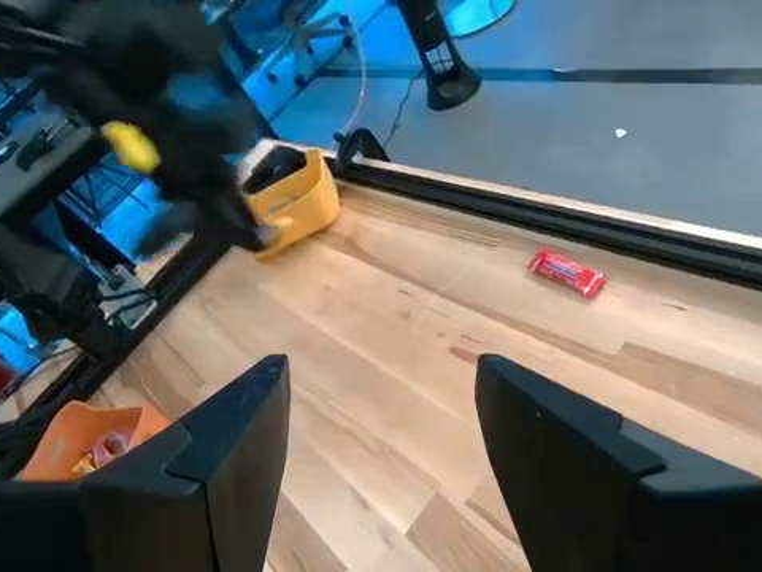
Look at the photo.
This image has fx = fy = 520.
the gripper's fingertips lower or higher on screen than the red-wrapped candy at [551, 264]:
Lower.
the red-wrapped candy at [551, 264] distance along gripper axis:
319 millimetres.
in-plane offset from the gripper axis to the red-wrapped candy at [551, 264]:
165 millimetres to the right; 79 millimetres down.
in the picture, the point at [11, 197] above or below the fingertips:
Above.
